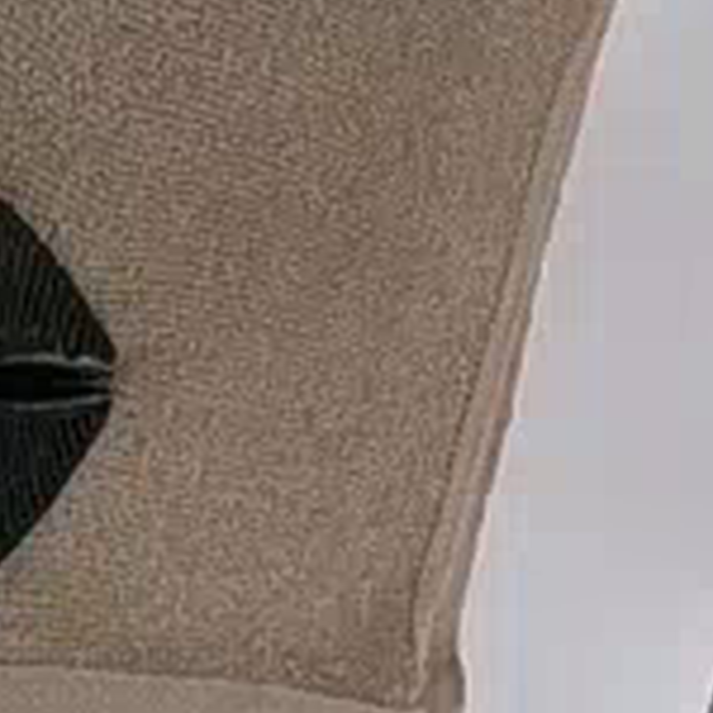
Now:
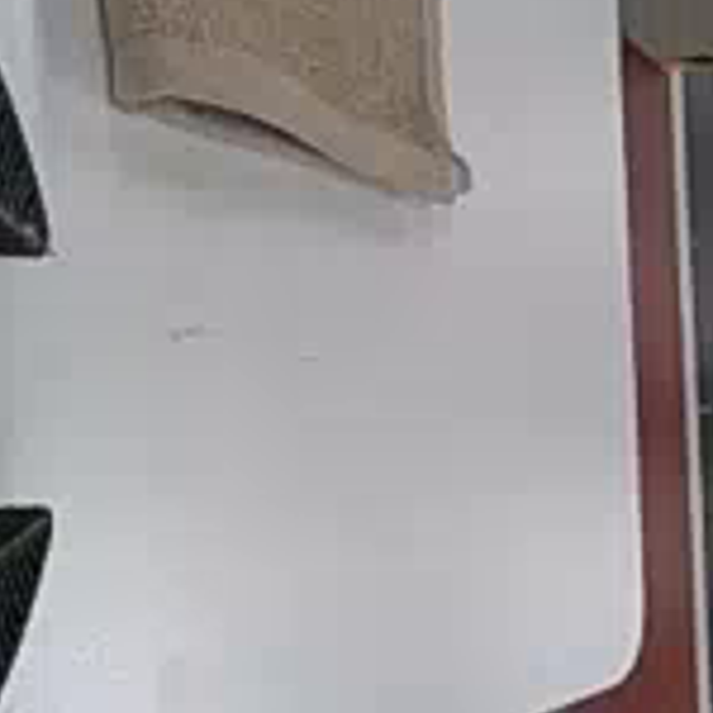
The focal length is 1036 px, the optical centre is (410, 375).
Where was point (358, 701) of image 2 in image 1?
out of view
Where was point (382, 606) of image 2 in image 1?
out of view
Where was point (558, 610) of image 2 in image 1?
out of view
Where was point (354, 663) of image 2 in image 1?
out of view
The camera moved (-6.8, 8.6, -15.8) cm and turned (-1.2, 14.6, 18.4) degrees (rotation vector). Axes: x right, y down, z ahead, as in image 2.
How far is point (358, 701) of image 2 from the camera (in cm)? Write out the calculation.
Same point in image 1: out of view, so can't triangulate
Depth by eye ≈ 34.0 cm
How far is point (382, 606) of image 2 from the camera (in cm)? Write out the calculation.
Same point in image 1: out of view, so can't triangulate
Depth by eye ≈ 35.3 cm
